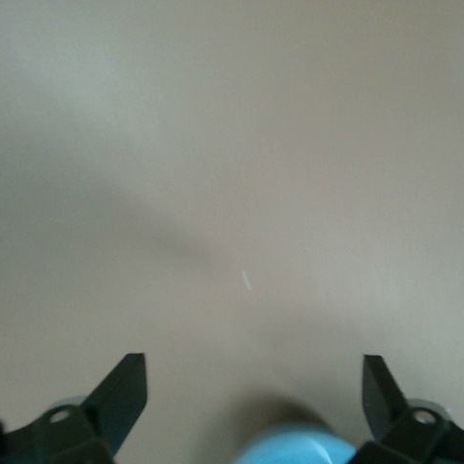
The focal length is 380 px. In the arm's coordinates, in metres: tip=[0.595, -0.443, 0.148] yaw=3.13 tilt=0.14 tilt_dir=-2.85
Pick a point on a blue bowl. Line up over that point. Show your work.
Blue bowl: at (289, 449)
Where the gripper would land: (241, 303)
Error right in the image ≈ 0.033 m
Error up in the image ≈ -0.111 m
Image right, in the arm's axes = (cos(yaw), sin(yaw)) = (cos(3.13), sin(3.13)) = (-1.000, 0.012)
Image up, in the arm's axes = (-sin(yaw), cos(yaw)) = (-0.012, -1.000)
Move = error right * image right + error up * image up = 0.033 * (-1.000, 0.012) + (-0.111) * (-0.012, -1.000) = (-0.032, 0.111) m
Target = tip + move = (0.595, -0.443) + (-0.032, 0.111) = (0.563, -0.332) m
Distance to move = sqrt((-0.032)^2 + 0.111^2) = 0.116 m
Lined up already (within 0.02 m)? 0.116 >= 0.02, so no
